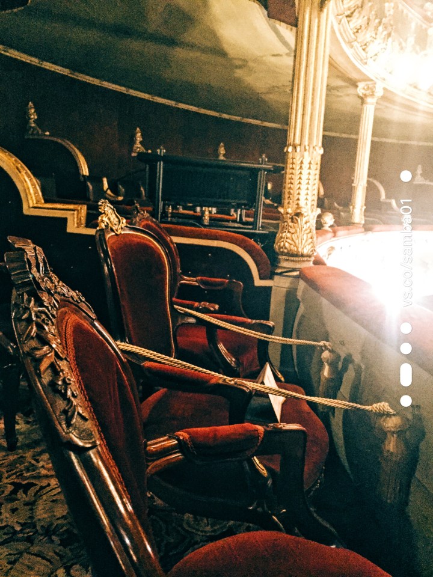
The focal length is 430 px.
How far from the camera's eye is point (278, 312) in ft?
10.2

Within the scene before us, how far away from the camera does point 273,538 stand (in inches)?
37.6

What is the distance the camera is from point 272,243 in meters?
3.74

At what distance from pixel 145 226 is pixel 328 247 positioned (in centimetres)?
337

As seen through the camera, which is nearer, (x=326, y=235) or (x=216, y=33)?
(x=326, y=235)

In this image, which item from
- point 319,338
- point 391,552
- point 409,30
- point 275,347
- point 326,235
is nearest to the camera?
point 391,552

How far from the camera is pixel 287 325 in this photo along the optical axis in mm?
3105

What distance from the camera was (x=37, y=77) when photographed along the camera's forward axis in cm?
668

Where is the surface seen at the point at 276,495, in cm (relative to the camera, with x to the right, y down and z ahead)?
(16, 56, 115)

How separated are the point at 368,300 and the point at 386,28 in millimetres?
7038

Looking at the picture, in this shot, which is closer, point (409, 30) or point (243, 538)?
point (243, 538)

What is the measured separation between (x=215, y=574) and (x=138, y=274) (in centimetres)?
109

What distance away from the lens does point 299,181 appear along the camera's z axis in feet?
10.5

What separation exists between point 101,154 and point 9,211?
5.87m

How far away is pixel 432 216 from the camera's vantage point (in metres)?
11.2

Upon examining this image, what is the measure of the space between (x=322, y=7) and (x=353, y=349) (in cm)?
258

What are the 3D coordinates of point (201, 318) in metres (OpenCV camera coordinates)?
(-0.07, 0.14, 1.91)

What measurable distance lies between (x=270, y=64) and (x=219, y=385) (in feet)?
25.1

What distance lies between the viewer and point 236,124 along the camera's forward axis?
11.0m

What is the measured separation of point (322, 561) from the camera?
2.95ft

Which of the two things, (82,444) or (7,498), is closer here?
(82,444)

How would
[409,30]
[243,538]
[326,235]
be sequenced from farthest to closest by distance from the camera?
[409,30] → [326,235] → [243,538]

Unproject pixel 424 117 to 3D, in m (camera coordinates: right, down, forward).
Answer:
(5.52, -4.53, 11.28)
